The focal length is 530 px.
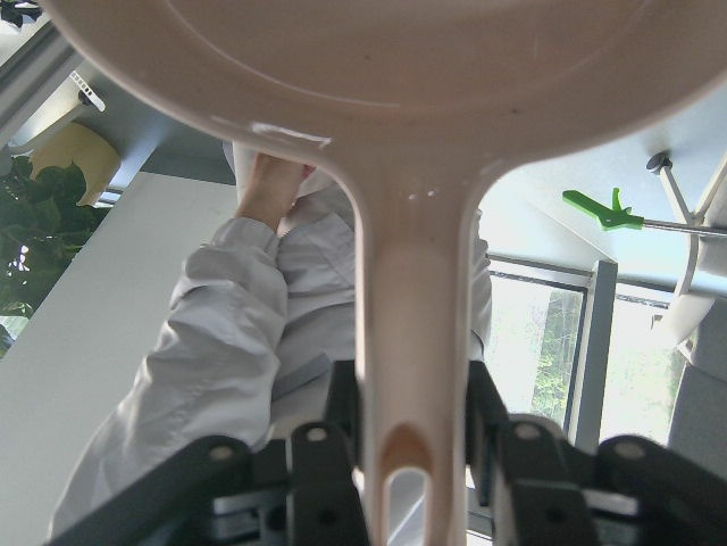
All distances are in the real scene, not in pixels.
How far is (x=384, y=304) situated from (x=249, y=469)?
0.168 feet

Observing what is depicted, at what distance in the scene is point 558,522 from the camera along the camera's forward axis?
78 mm

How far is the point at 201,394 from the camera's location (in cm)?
55.4

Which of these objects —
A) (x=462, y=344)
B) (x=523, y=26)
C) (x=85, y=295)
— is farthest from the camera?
(x=85, y=295)

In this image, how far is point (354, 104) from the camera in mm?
161

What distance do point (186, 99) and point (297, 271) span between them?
1.934 ft

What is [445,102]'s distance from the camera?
0.16 meters

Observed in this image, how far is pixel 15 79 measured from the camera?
46.3 cm

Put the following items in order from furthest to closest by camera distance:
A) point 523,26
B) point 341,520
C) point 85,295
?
point 85,295 > point 523,26 > point 341,520

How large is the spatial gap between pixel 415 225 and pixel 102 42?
90 mm

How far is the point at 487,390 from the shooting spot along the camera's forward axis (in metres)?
0.12

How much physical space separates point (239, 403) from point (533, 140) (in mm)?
488

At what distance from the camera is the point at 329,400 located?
126 millimetres

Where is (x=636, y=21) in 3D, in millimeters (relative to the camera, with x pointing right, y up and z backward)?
(80, 74, -155)

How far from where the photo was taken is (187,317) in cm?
59.7

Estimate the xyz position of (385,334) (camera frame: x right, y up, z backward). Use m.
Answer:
(0.004, -0.016, -0.131)

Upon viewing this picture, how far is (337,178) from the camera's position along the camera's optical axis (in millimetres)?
143

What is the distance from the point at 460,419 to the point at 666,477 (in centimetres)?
4.8

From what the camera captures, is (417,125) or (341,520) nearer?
(341,520)

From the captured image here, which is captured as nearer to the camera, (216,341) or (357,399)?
(357,399)

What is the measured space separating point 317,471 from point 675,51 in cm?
14.5

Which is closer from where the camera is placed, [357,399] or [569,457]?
[569,457]

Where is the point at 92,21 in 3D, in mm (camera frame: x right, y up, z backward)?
(-69, 62, -130)
